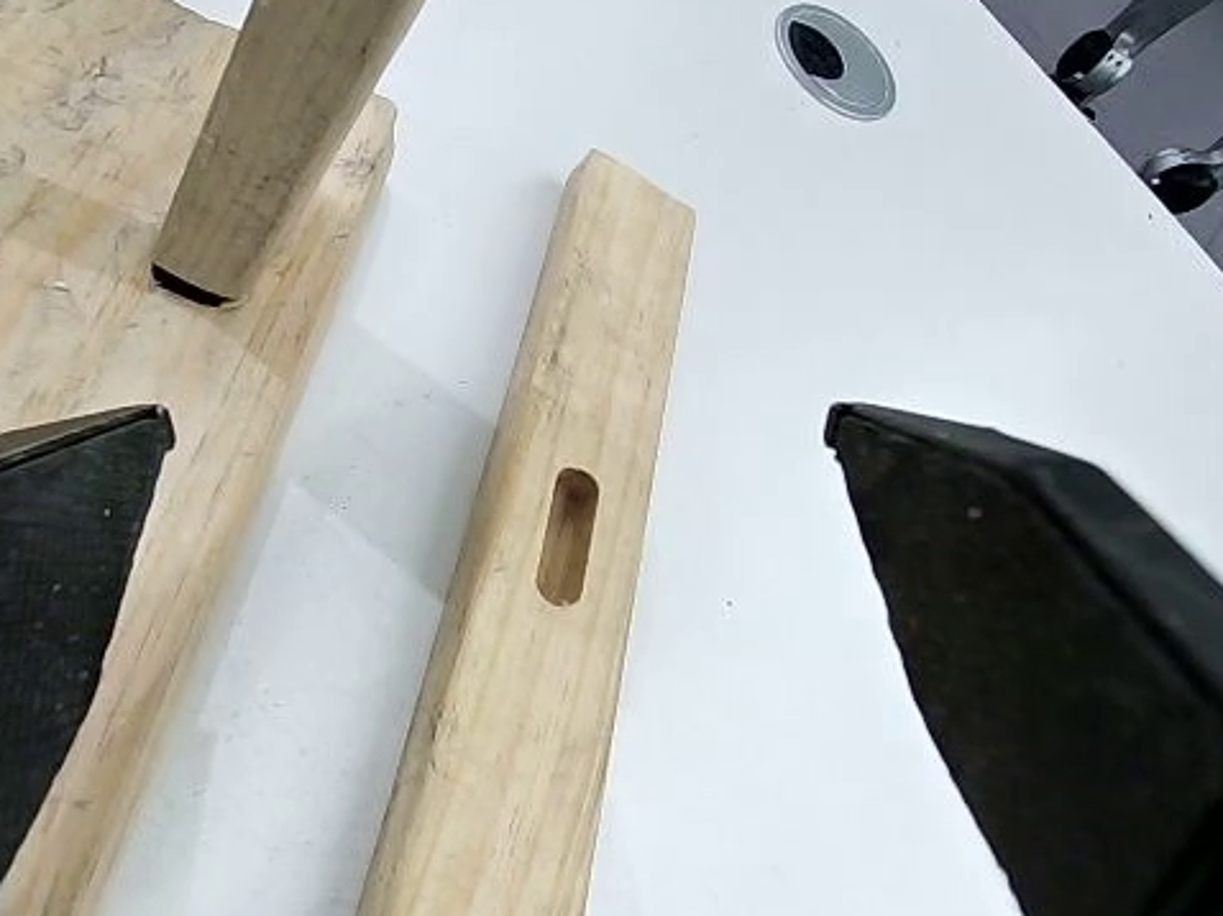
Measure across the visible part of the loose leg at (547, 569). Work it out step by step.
Physical size ≈ 3.7 cm
Endpoints: (463, 546), (633, 593)
Size in the image = √((633 − 463)² + (593 − 546)²) = 176 px
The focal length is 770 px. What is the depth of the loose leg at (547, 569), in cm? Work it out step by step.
Distance from the camera = focal length × physical size ÷ size in the image = 770 × 3.7 ÷ 176 = 16.2 cm
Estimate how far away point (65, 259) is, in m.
0.144
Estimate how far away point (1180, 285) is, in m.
0.344
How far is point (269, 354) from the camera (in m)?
0.153
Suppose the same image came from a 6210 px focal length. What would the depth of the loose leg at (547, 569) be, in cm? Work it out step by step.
Distance from the camera = focal length × physical size ÷ size in the image = 6210 × 3.7 ÷ 176 = 130.6 cm
